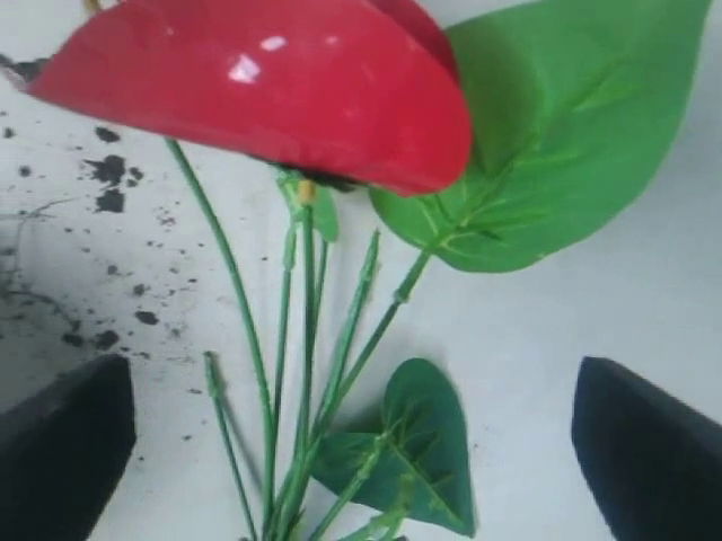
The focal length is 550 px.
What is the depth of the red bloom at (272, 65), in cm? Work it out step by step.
Physical span ≈ 7.5 cm
Endpoints: (87, 22), (468, 111)
Span in the image = √((468 − 87)² + (111 − 22)²) = 391 px
Distance = focal length × physical span / span in the image = 550 × 7.5 / 391 = 10.5 cm
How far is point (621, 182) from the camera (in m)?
0.138
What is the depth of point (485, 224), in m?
0.157
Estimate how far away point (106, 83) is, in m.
0.116
